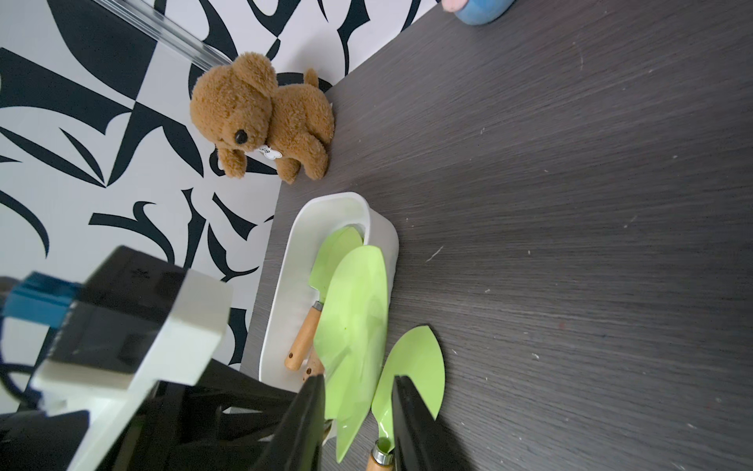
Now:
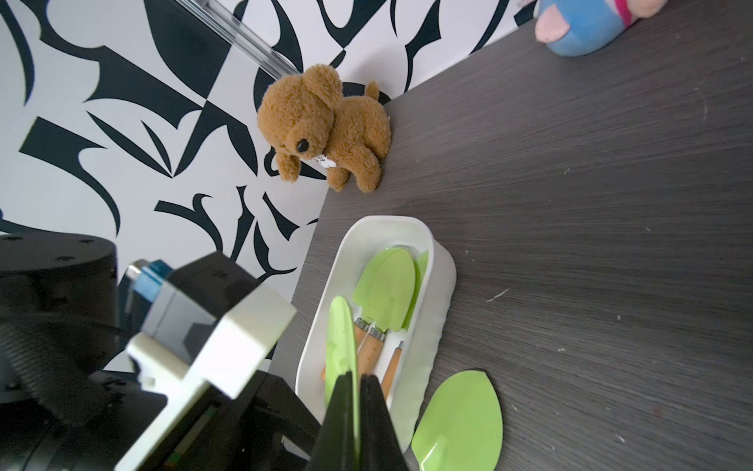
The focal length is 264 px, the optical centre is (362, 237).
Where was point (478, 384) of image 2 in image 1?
[423, 338]
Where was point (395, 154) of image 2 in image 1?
[339, 139]
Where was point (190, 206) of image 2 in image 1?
[130, 216]
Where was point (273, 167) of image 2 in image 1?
[220, 166]
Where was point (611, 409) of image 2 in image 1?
[527, 332]
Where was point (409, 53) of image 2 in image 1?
[343, 37]
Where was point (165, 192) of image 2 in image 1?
[99, 204]
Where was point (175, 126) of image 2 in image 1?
[102, 132]
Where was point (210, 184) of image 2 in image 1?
[151, 190]
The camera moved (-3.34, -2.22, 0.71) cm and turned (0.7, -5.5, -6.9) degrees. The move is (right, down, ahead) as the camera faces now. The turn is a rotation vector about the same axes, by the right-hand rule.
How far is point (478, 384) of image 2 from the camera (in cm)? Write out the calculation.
In image 1: (423, 338)
Lens distortion: small, but non-square pixels can throw off triangulation
Depth by eye: about 23.5 cm
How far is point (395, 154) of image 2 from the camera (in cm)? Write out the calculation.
In image 1: (339, 139)
Lens distortion: small
Without the rotation = (339, 139) rotated by (-0.7, 5.5, 6.9) degrees = (376, 142)
Disparity in x = 376 - 395 = -19 px
Pixels from centre = 376 - 362 = 14 px
Depth = (focal length * move right - pixels from centre * move ahead) / disparity = (264 * (-3.34) - 14 * 0.71) / (-19) = (-881.76 - 9.94) / (-19) = -891.7 / (-19) = 46.9 cm
